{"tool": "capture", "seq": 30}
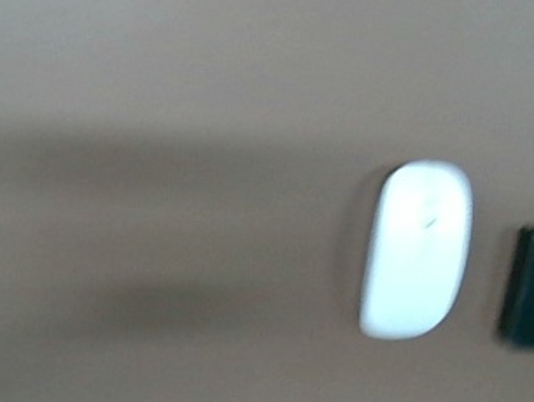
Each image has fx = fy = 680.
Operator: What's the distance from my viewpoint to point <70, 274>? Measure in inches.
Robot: roughly 15.4 in
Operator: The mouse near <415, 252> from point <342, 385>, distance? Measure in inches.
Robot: roughly 4.2 in
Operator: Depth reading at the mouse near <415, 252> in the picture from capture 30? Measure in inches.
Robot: roughly 16.9 in
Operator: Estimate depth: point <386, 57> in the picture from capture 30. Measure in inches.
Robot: roughly 16.1 in
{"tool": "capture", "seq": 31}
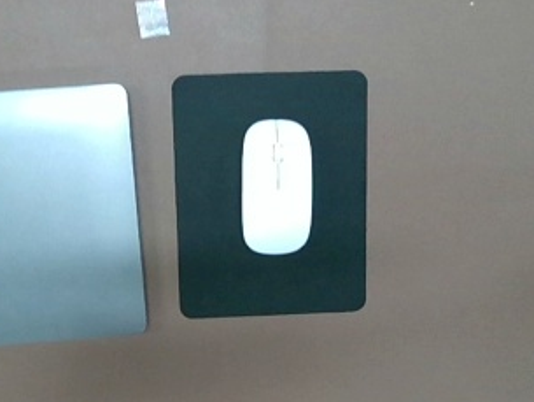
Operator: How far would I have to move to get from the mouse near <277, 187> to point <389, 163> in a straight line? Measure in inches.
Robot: roughly 3.9 in
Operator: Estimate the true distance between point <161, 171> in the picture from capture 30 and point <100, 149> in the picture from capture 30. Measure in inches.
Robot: roughly 1.5 in
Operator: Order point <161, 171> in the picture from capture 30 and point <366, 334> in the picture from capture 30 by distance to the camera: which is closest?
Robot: point <161, 171> in the picture from capture 30
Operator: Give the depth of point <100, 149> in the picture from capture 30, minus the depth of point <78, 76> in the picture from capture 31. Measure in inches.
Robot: -6.6 in
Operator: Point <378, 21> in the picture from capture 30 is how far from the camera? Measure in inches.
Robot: roughly 15.8 in
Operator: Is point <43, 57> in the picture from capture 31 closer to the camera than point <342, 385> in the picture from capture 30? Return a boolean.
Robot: false
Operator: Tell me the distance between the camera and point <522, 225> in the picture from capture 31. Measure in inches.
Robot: roughly 24.2 in
